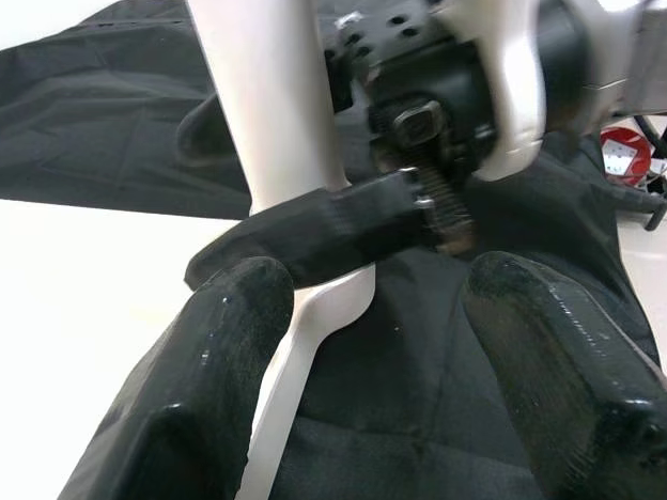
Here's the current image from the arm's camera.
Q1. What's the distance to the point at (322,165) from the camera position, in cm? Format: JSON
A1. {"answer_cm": 15.2}

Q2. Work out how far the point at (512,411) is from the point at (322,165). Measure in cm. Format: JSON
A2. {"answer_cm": 10.0}

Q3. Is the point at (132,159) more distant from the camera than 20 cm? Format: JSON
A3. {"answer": true}

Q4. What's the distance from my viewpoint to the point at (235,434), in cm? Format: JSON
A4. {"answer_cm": 6.8}

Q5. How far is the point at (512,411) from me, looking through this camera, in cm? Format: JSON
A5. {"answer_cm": 8.2}

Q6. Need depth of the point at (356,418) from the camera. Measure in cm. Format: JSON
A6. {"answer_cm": 18.2}

